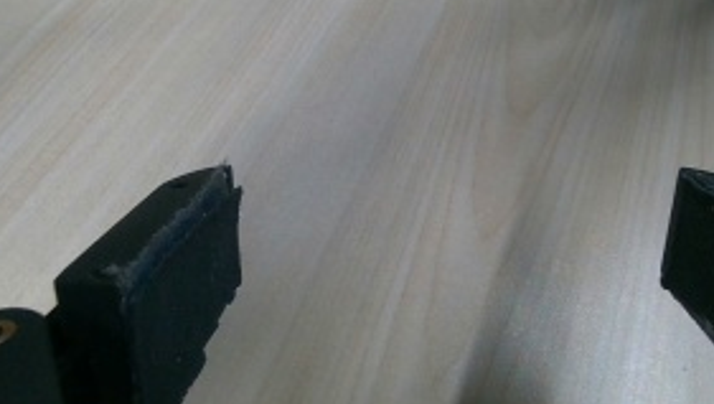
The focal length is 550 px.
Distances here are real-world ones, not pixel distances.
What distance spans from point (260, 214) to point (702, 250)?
4.25 inches

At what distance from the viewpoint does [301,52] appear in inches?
7.17

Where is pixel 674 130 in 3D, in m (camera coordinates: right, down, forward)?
(0.100, -0.022, 0.164)

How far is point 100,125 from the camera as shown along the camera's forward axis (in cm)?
17.0

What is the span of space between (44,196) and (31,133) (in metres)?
0.023

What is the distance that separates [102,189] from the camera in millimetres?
159

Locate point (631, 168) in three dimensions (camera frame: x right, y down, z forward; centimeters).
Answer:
(8.2, -1.0, 15.8)

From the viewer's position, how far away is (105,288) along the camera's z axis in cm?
6.6

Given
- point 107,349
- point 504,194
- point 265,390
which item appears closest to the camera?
point 107,349

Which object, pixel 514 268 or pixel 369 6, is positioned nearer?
pixel 514 268

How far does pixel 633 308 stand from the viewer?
0.457ft

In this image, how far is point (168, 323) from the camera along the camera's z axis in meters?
0.075

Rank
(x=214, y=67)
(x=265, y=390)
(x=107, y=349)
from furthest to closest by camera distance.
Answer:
(x=214, y=67) > (x=265, y=390) > (x=107, y=349)

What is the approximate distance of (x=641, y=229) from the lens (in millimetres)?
149

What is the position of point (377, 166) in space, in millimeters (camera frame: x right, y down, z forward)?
(6, -11, 161)

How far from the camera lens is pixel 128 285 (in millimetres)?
66

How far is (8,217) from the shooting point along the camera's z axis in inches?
6.14

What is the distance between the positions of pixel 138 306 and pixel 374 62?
130 millimetres

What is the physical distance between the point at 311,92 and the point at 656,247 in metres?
0.111

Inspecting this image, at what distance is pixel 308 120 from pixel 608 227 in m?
0.093

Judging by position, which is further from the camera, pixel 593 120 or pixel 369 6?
pixel 369 6

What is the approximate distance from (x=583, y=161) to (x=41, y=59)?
0.569 feet
